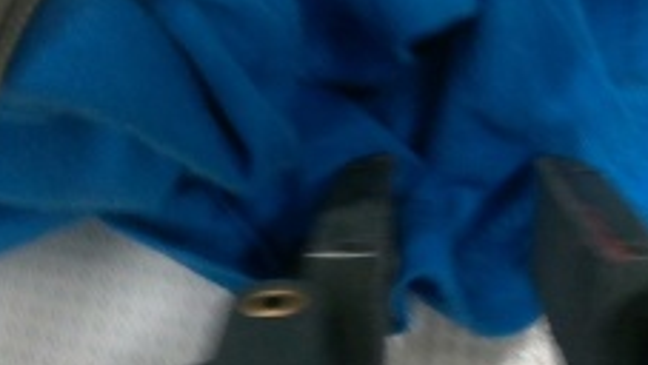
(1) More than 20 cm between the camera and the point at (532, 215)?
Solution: No
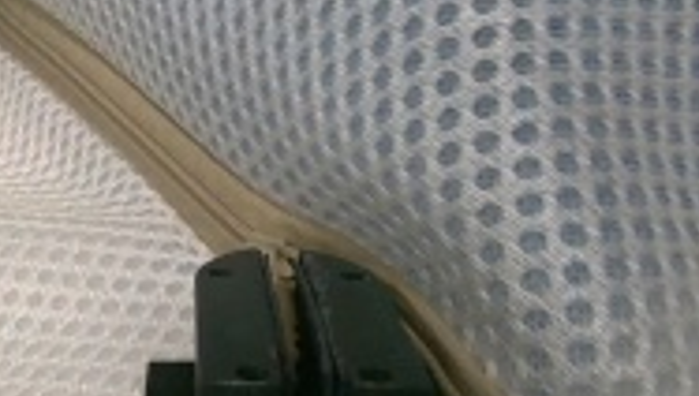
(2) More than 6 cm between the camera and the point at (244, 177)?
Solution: Yes
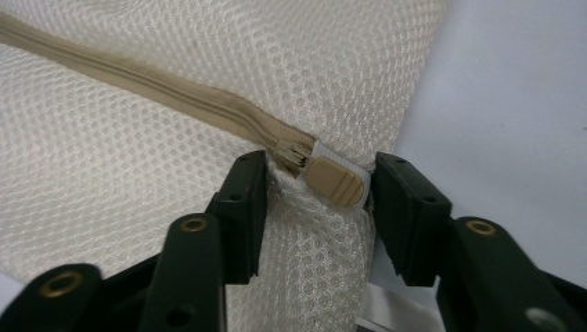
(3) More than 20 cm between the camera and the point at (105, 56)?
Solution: No
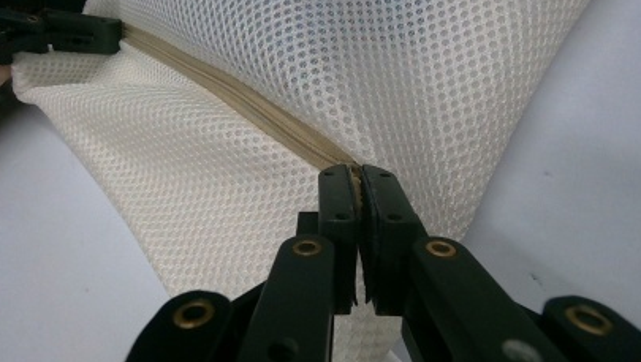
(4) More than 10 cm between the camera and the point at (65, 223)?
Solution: Yes
